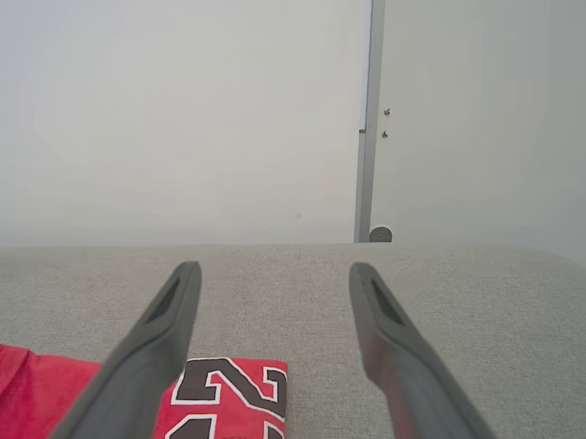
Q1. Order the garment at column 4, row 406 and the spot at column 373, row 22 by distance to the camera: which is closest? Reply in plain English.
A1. In this photo, of the garment at column 4, row 406 and the spot at column 373, row 22, the one closer to the camera is the garment at column 4, row 406.

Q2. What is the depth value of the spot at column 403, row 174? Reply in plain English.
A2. Seen from the camera, the spot at column 403, row 174 lies at a depth of 680 millimetres.

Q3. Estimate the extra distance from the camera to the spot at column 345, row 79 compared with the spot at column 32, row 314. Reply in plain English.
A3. The distance from the camera to the spot at column 345, row 79 minus the distance to the spot at column 32, row 314 comes out to 210 millimetres.

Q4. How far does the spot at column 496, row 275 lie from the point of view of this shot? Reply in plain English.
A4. Looking through the camera, the spot at column 496, row 275 is about 424 millimetres away.

